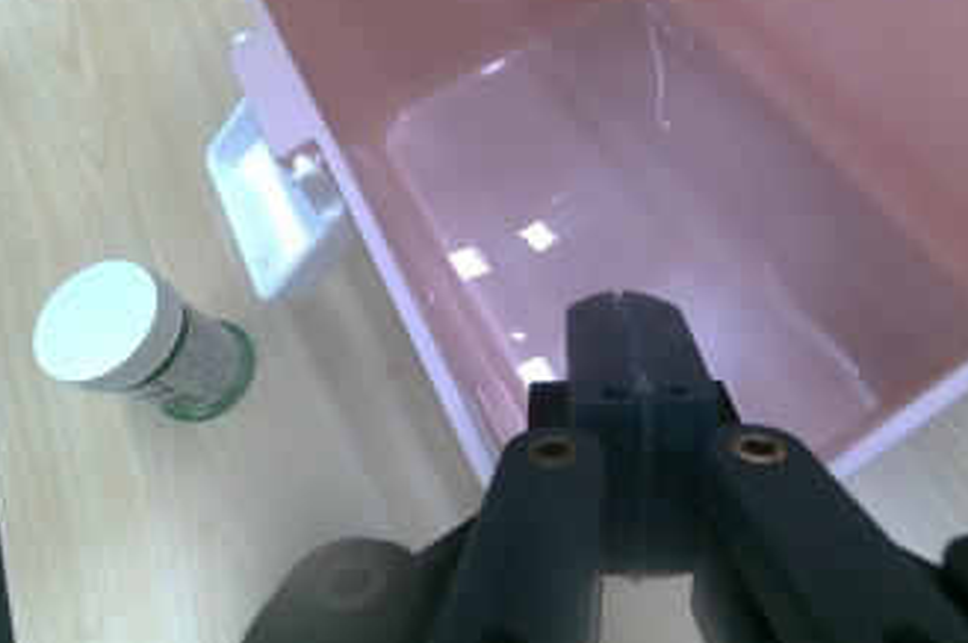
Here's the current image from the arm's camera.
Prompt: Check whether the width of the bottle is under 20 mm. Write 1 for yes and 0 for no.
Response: 0

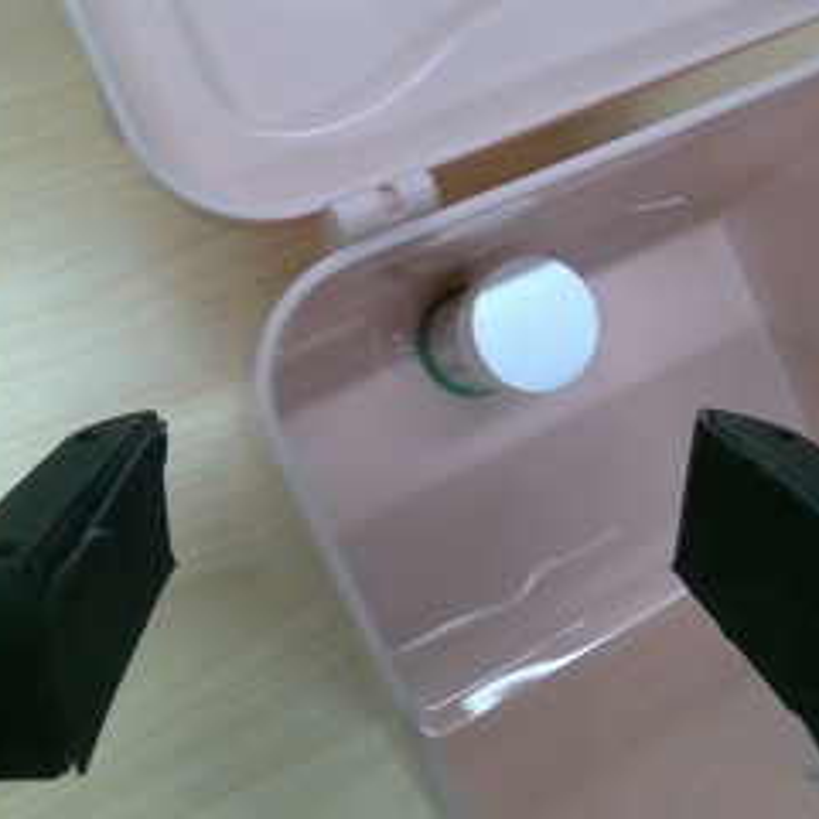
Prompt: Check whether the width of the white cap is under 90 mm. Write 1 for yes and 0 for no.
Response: 1

